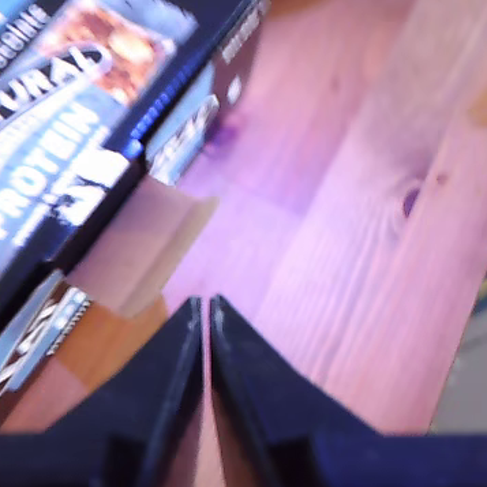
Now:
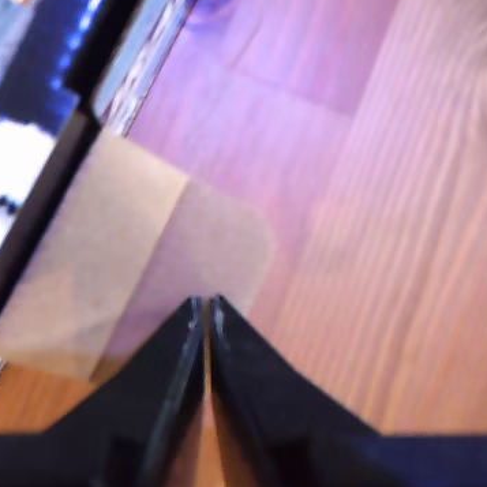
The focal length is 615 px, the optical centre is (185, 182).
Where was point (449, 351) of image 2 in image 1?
[360, 380]
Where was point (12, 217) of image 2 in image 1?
[104, 193]
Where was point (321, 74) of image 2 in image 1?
[285, 189]
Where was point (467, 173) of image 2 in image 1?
[377, 262]
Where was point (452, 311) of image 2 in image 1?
[363, 352]
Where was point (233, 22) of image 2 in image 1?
[233, 153]
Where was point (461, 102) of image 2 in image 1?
[375, 217]
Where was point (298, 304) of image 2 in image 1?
hidden
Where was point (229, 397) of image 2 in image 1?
on the gripper
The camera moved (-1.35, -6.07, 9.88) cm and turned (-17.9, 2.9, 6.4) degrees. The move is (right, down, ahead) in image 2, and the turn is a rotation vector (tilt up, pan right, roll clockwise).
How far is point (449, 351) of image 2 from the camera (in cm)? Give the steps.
In image 1: (360, 380)
Lens distortion: small
With the camera's turn undone = (360, 380) rotated by (17.9, -2.9, -6.4) degrees = (329, 163)
Disparity in y = 163 − 351 = -188 px
Pixels from centre = 163 − 182 = -19 px
Depth = (focal length × move down − pixels from centre × move ahead) / disparity = (615 × (-6.07) − (-19) × 9.88) / (-188) = (-3733.05 − (-187.72)) / (-188) = -3545.33 / (-188) = 18.9 cm
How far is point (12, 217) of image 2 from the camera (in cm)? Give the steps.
In image 1: (104, 193)
Lens distortion: small
With the camera's turn undone = (104, 193) rotated by (17.9, -2.9, -6.4) degrees = (58, 7)
Disparity in y = 7 − 217 = -210 px
Pixels from centre = 7 − 182 = -175 px
Depth = (focal length × move down − pixels from centre × move ahead) / disparity = (615 × (-6.07) − (-175) × 9.88) / (-210) = (-3733.05 − (-1729)) / (-210) = -2004.05 / (-210) = 9.5 cm
